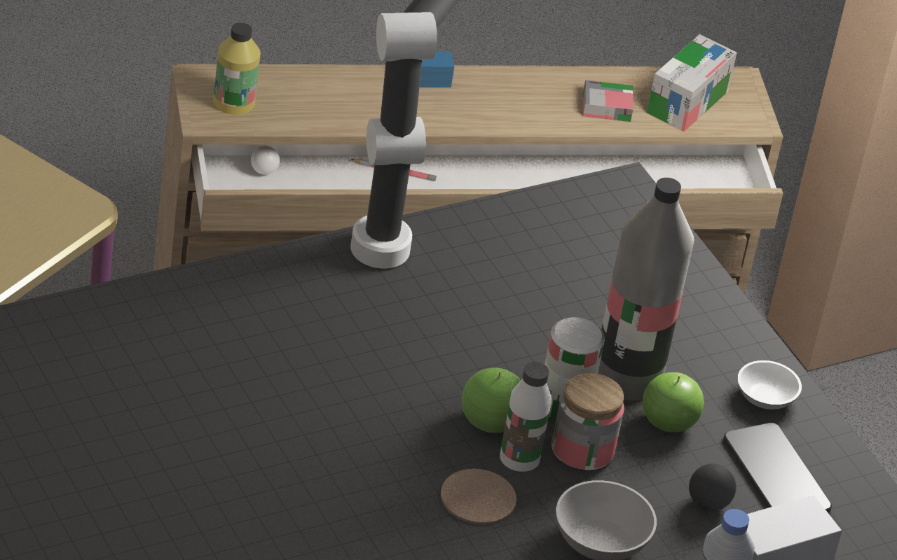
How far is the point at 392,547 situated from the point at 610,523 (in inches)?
10.54

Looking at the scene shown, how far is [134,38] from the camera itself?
5.92 metres

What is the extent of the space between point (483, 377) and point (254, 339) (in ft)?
1.00

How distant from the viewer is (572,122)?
514.6cm

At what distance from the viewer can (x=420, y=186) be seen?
5.12 metres

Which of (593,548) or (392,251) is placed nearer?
(593,548)

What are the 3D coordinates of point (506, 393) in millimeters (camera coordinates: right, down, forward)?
(70, 137, 4139)

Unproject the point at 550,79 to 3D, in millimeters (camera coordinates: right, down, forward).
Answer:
(155, -306, 5222)

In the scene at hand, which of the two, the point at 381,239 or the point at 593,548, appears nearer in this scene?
the point at 593,548

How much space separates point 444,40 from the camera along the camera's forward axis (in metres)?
6.03

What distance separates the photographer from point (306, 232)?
5166mm

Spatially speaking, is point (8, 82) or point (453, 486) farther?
point (8, 82)

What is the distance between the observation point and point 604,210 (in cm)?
453.9

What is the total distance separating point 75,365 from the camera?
4.18m

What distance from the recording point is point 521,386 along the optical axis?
407.4 cm

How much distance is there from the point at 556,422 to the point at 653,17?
6.994 ft

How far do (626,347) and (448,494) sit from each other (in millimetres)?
303

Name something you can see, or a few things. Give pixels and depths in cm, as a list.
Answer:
- bottle [527,419]: 408.4 cm
- ball [712,487]: 409.1 cm
